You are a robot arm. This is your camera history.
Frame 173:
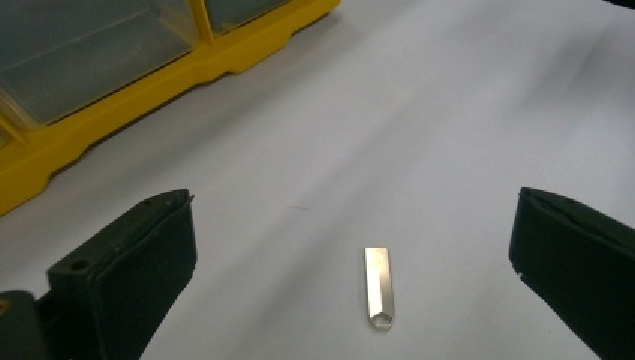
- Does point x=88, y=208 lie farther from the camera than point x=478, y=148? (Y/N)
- N
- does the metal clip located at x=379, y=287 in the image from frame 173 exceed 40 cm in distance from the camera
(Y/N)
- N
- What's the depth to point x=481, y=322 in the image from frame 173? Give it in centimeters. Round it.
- 15 cm
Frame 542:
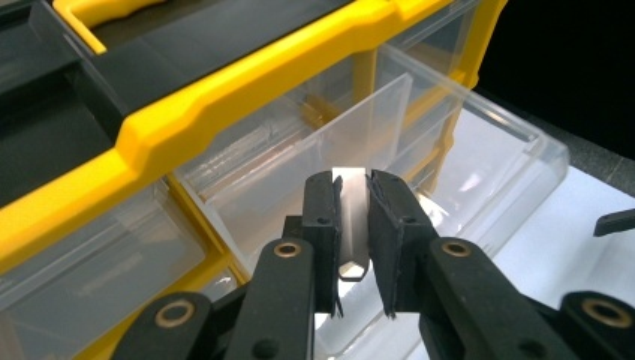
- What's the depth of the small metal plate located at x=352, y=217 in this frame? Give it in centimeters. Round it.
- 9 cm
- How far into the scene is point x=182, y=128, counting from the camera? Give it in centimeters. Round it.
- 11 cm
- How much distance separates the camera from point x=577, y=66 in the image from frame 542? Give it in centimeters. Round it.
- 102 cm
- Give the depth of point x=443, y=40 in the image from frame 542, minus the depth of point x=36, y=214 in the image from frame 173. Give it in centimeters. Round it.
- 6 cm
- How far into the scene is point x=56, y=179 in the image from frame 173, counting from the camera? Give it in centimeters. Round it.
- 19 cm
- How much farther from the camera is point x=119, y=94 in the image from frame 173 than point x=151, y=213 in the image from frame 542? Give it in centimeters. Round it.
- 5 cm
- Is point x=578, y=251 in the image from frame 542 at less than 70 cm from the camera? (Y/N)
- Y
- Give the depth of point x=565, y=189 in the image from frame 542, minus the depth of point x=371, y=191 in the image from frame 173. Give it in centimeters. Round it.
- 26 cm
